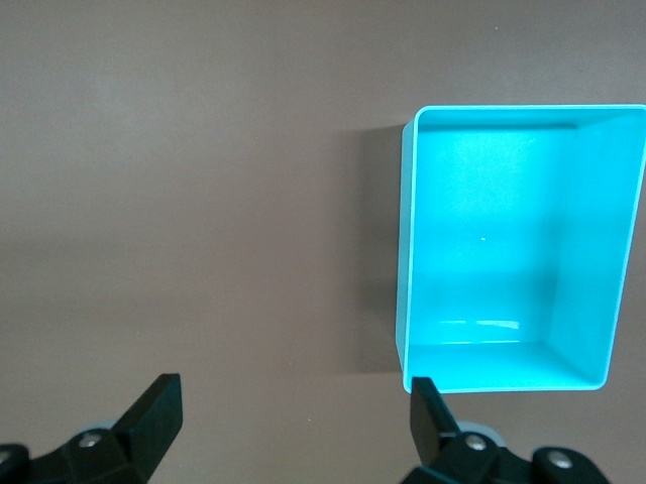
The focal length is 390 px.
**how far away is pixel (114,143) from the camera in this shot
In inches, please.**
19.0 in

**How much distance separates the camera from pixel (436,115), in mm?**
425 mm

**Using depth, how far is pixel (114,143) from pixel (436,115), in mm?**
389 mm

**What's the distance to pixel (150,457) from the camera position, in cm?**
12.3 cm

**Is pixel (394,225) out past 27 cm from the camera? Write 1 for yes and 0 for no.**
1

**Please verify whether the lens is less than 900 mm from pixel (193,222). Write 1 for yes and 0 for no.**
1

